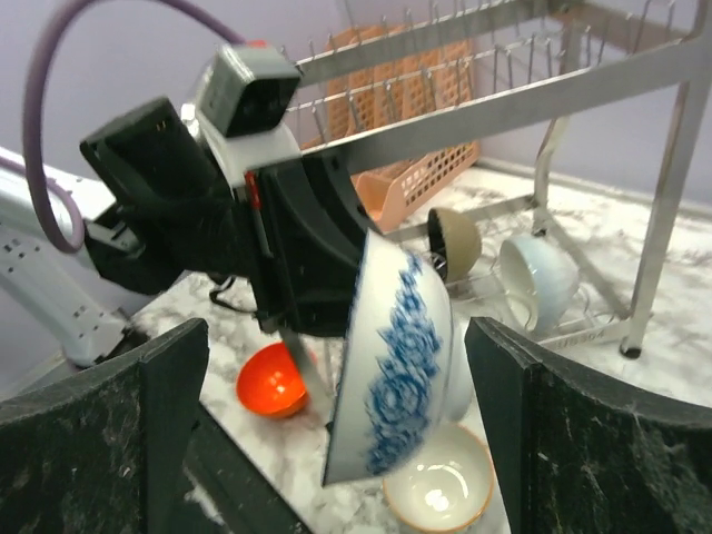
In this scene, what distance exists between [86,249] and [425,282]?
282 millimetres

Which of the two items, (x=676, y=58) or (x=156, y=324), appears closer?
(x=676, y=58)

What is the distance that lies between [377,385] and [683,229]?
715mm

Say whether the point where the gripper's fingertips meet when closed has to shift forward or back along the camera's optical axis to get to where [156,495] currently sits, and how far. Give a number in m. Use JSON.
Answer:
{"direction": "back", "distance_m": 0.043}

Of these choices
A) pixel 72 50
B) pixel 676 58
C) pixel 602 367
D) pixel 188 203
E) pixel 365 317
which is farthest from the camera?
pixel 72 50

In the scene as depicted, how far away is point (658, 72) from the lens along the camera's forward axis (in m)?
0.31

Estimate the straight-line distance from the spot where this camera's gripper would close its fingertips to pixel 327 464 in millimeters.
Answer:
55

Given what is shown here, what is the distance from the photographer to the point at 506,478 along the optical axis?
113 mm

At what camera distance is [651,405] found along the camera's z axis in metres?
0.07

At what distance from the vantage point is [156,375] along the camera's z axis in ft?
0.35

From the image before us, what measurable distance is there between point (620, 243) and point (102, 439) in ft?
2.47

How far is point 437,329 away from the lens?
16.8 centimetres

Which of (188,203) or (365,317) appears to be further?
(188,203)

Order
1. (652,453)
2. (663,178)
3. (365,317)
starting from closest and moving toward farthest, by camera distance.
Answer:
(652,453)
(365,317)
(663,178)

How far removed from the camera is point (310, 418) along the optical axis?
58.2 cm

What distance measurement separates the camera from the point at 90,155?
267 mm

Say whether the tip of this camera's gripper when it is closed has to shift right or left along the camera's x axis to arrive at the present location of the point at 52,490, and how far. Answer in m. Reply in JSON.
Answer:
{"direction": "left", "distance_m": 0.042}

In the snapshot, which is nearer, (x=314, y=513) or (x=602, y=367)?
(x=314, y=513)

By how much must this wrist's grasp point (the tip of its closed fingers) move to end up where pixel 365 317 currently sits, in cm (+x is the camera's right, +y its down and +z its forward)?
(0.9, -0.1, 0.7)

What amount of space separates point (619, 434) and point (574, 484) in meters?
0.02

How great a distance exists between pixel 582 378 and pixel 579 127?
0.81 metres

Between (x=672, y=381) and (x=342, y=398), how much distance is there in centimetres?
51.3

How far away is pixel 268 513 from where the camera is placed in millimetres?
502

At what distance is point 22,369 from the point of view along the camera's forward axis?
0.79 meters

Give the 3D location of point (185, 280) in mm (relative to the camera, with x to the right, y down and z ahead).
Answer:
(-355, 24, 897)

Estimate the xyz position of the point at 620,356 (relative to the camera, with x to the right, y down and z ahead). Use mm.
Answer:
(324, 108, 537)

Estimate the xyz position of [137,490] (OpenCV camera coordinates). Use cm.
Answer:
(-5.0, 5.0, 9.7)
